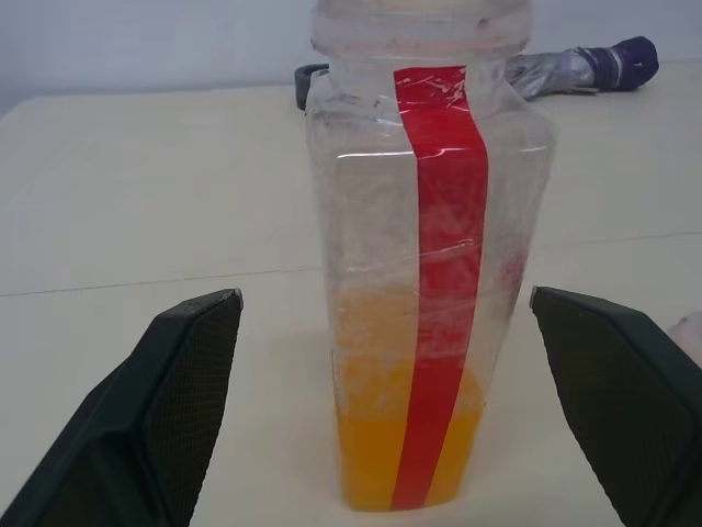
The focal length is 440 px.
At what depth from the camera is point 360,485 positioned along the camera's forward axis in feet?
0.450

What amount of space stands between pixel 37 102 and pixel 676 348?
0.652 metres

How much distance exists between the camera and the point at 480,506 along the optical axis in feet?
0.476

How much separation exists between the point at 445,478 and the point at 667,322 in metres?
0.143

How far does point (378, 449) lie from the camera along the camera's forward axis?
124 mm

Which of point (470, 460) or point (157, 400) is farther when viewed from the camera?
point (470, 460)

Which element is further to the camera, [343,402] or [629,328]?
[343,402]

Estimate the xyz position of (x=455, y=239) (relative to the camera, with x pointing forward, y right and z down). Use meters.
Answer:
(0.083, 0.020, -0.005)

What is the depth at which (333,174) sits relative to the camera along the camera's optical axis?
0.080m

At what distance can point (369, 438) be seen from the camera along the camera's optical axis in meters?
0.122

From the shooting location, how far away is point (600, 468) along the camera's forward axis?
2.98 inches

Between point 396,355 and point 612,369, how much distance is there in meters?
0.047

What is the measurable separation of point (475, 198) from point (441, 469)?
92mm

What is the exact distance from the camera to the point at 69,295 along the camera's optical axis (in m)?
0.239

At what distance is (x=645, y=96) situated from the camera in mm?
479

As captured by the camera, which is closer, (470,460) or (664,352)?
(664,352)

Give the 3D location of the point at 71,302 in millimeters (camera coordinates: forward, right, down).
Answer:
(234, -153, 20)

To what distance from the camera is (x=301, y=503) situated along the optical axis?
0.147 meters

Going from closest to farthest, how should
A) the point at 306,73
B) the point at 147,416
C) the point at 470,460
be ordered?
the point at 147,416
the point at 470,460
the point at 306,73

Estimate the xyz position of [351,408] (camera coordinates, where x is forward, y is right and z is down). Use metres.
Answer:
(0.117, 0.000, 0.039)

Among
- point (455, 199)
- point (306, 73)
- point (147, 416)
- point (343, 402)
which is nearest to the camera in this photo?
point (147, 416)

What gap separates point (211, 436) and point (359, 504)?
3.40 inches
